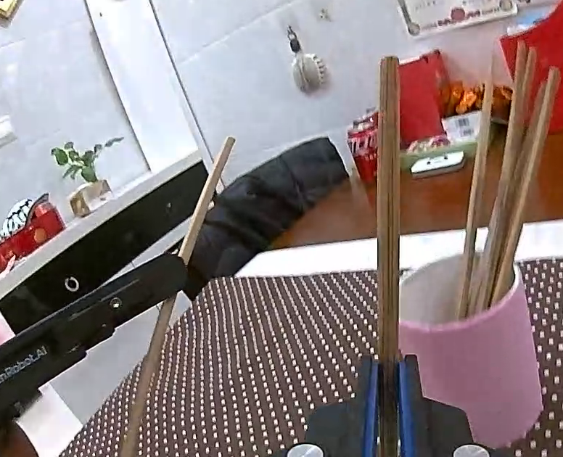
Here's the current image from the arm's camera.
Q: Compute the depth of the point at (265, 407) in camera coordinates. I need it in meters. Leave out the unit.
A: 0.39
Q: What's the 3D distance the point at (443, 43) to the point at (467, 399)? I need it in meters. Leave out the unit.
A: 0.96
Q: ok so the point at (133, 64) and the point at (467, 399), which one is further away from the camera in this shot
A: point at (133, 64)
